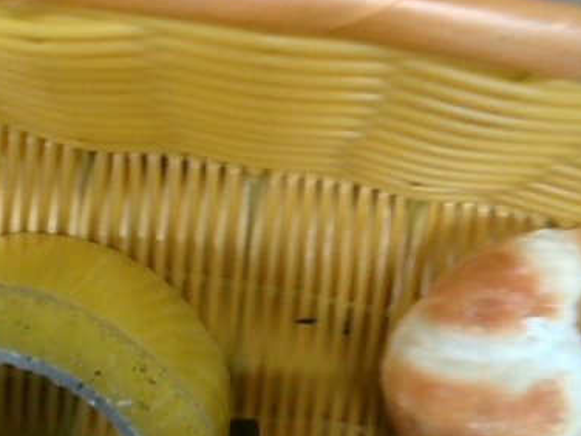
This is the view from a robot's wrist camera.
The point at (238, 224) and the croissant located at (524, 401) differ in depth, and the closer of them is the croissant located at (524, 401).
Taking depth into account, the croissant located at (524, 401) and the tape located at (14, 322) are 11cm apart.
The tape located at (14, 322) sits 12cm from the camera.
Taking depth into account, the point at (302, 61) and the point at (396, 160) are 5cm apart.
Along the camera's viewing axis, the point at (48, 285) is 13cm out.
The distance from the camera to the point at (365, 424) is 18cm.
